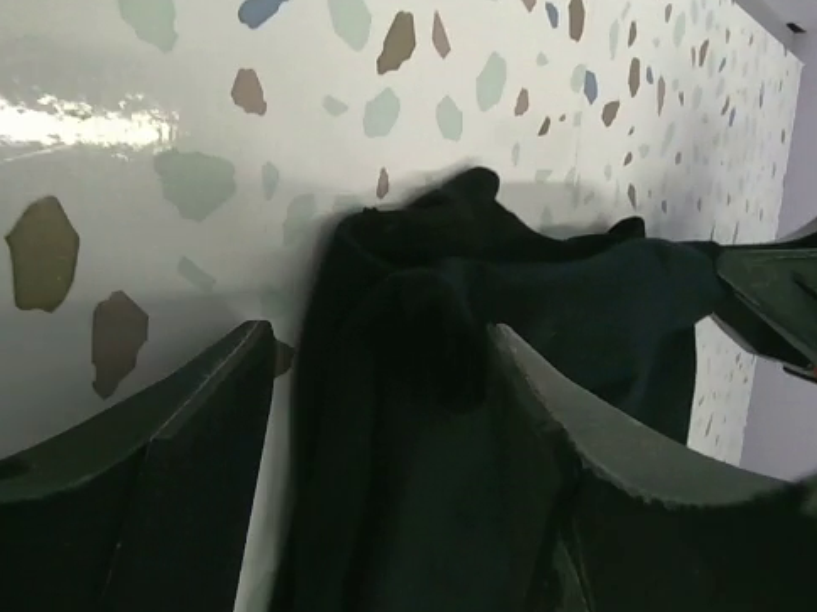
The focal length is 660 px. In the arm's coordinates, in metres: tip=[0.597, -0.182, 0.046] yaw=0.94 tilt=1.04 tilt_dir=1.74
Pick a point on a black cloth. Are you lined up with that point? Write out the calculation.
Black cloth: pixel (399, 538)
Where the gripper would land if lowered straight down: (332, 320)
Gap right in the picture ≈ 0.011 m
Gap up in the picture ≈ -0.060 m
Picture right, in the arm's axes = (cos(yaw), sin(yaw)) = (cos(0.94), sin(0.94)) = (0.590, 0.808)
Picture up, in the arm's axes = (-sin(yaw), cos(yaw)) = (-0.808, 0.590)
Move = gap right × picture right + gap up × picture up = 0.011 × (0.590, 0.808) + (-0.060) × (-0.808, 0.590) = (0.055, -0.027) m
Goal = tip + move = (0.597, -0.182) + (0.055, -0.027) = (0.652, -0.209) m
Length of the move = √(0.055² + (-0.027)²) = 0.061 m
Lined up (within 0.02 m)? 0.061 ≥ 0.02, so no
